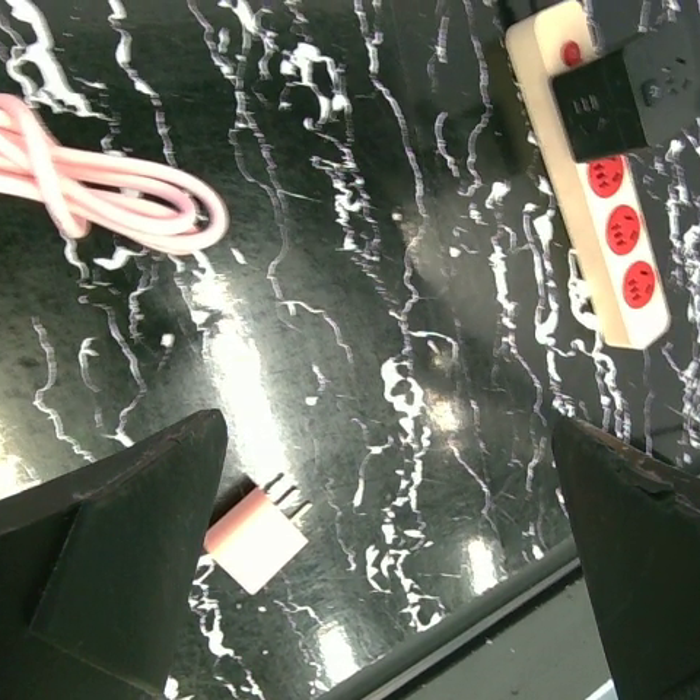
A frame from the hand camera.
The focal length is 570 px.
How far is the pink plug adapter seen at [254, 540] located from the power strip seen at [597, 196]? Measure in inches. Format: JSON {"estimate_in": 12.5}
Tell me which of the pink plug adapter seen at [254, 540] and the power strip seen at [597, 196] is more distant from the lens. Format: JSON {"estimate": "power strip"}
Work out how far the black socket cube seen at [626, 101] is from the camera's viewpoint. Measure in inches. Format: JSON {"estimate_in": 12.7}
